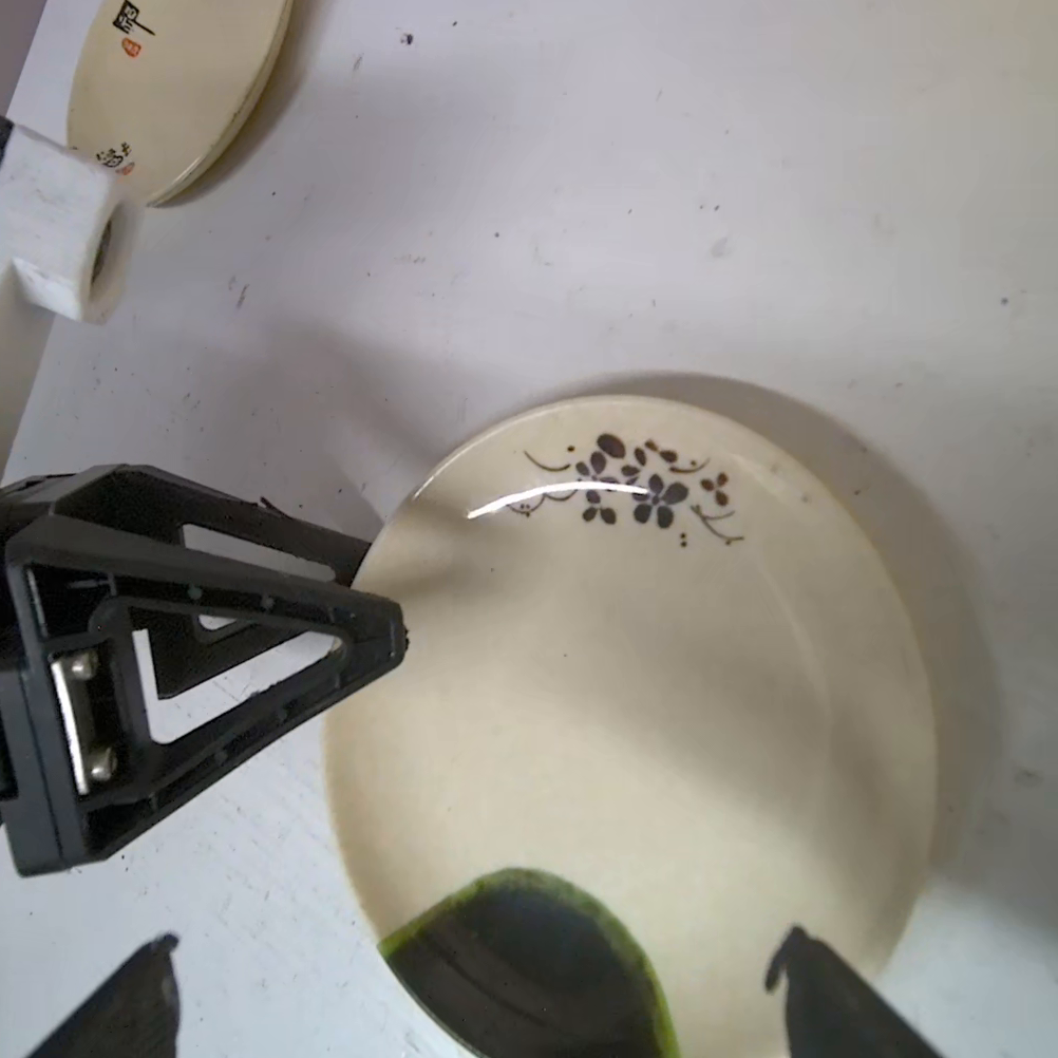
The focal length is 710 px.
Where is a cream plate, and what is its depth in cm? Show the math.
Position in the image: (630, 776)
Opposite edges: (328, 768), (933, 734)
Size in pixels = sqrt((933 - 328)^2 + (768 - 734)^2) = 606 px
True size ≈ 14.9 cm
Depth = focal length * true size / size in pixels = 710 * 14.9 / 606 = 17.5 cm
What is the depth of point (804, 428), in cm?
17.1
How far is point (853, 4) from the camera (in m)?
0.181
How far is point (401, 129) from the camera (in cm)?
25.6
